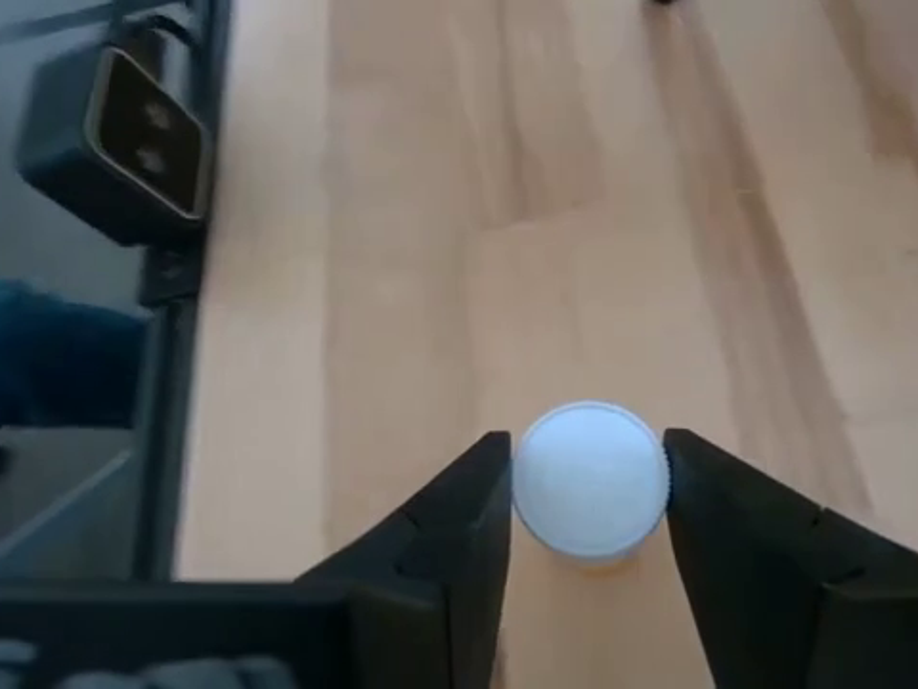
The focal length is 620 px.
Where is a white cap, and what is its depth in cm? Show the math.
Location: (591, 471)
Opposite edges: (534, 423), (645, 534)
Span in pixels = sqrt((645 - 534)^2 + (534 - 423)^2) = 157 px
Physical span: about 2.5 cm
Depth = focal length * physical span / span in pixels = 620 * 2.5 / 157 = 9.9 cm
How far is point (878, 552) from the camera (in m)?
0.063
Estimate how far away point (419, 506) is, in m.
0.074
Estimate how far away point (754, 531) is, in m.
0.070
